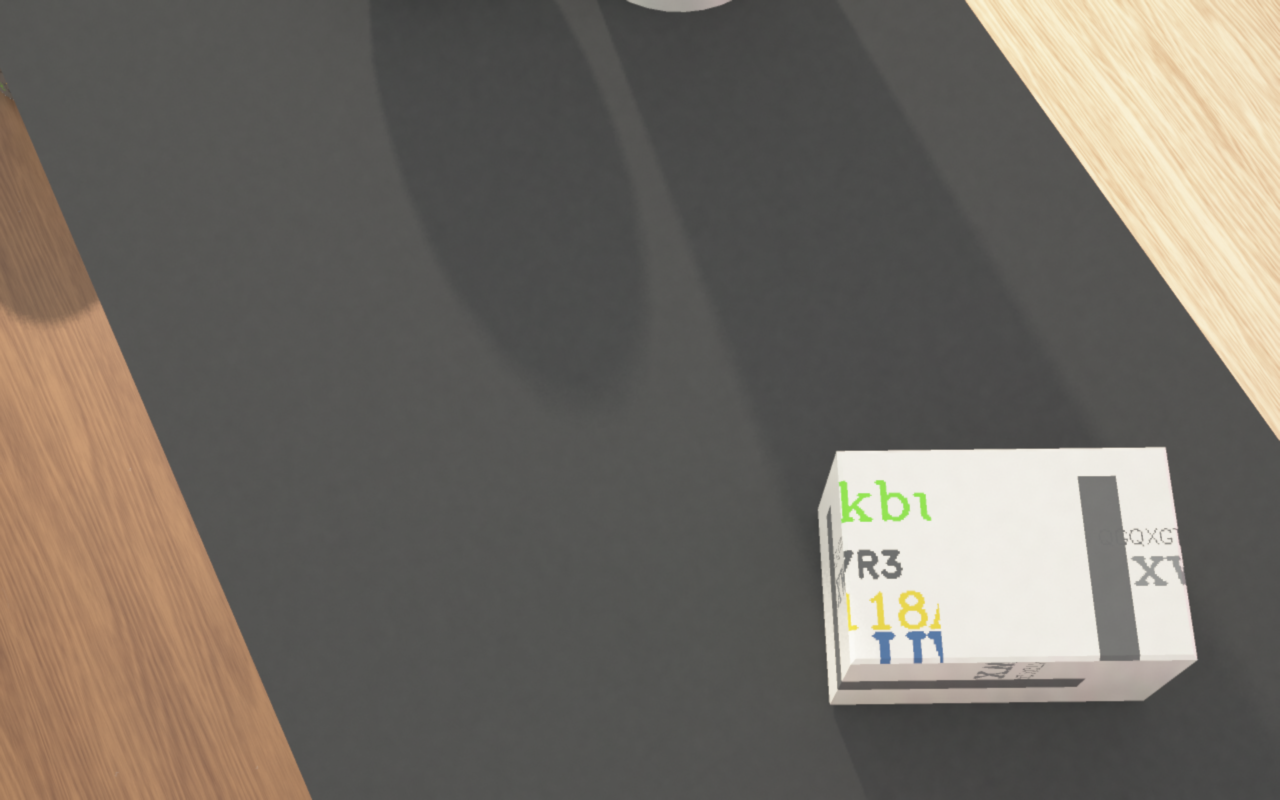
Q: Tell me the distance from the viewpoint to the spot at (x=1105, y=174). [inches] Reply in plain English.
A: 66.6 inches or so.
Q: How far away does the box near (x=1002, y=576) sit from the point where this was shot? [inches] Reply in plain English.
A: It's about 11.4 inches away.
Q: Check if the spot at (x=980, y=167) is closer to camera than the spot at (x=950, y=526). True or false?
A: false
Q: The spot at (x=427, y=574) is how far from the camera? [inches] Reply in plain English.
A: The depth is 12.7 inches.
